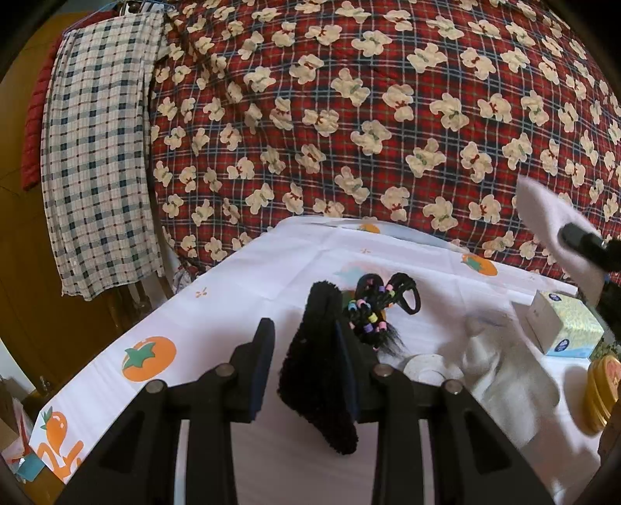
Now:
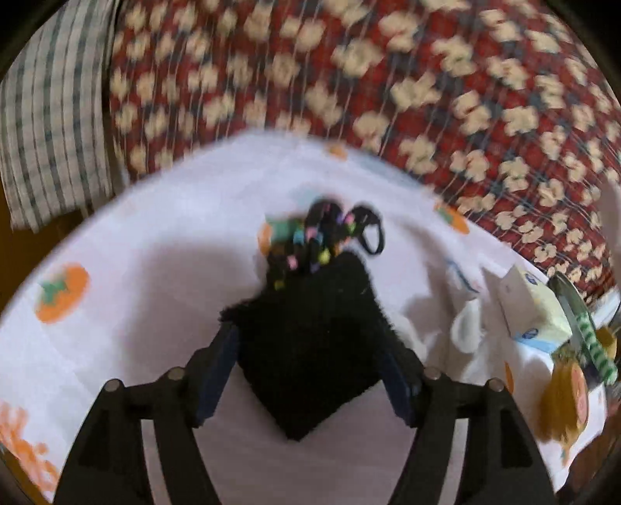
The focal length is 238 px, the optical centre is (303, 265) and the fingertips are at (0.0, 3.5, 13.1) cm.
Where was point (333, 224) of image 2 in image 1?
[377, 295]
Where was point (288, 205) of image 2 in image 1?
[339, 284]
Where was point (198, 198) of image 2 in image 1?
[259, 283]
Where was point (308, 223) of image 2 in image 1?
[358, 297]
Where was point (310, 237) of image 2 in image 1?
[363, 307]
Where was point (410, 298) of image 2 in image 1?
[446, 341]
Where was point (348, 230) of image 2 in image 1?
[390, 297]
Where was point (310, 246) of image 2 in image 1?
[364, 314]
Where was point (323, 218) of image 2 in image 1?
[368, 290]
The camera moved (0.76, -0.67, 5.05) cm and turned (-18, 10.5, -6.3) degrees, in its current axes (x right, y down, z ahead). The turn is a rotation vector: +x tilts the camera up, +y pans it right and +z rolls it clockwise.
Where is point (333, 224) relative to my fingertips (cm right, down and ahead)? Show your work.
Match in image 1: (377, 295)
Lens distortion: small
Without the rotation = (377, 295) rotated by (18, -10.5, 6.3) degrees = (332, 225)
Shift in x = 332 − 333 = -1 px, too small to triangulate
Estimated depth ≈ 18.4 cm
Right of the camera ≈ 2.4 cm
Down from the camera ≈ -3.3 cm
Offset = (right, down, depth) − fingertips = (2.4, -3.3, 18.4) − (0.0, 3.5, 13.1) = (2.4, -6.8, 5.3) cm
Would the fingertips close on that exact spot? no
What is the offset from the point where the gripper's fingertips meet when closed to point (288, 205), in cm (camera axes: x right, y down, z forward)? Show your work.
Match in image 1: (339, 284)
Lens distortion: small
Without the rotation = (339, 284) rotated by (18, -10.5, 6.3) degrees = (297, 210)
Shift in x = 297 − 288 = 9 px, too small to triangulate
Estimated depth ≈ 26.3 cm
Right of the camera ≈ -1.7 cm
Down from the camera ≈ -6.8 cm
Offset = (right, down, depth) − fingertips = (-1.7, -6.8, 26.3) − (0.0, 3.5, 13.1) = (-1.7, -10.3, 13.2) cm
Would the fingertips close on that exact spot? no
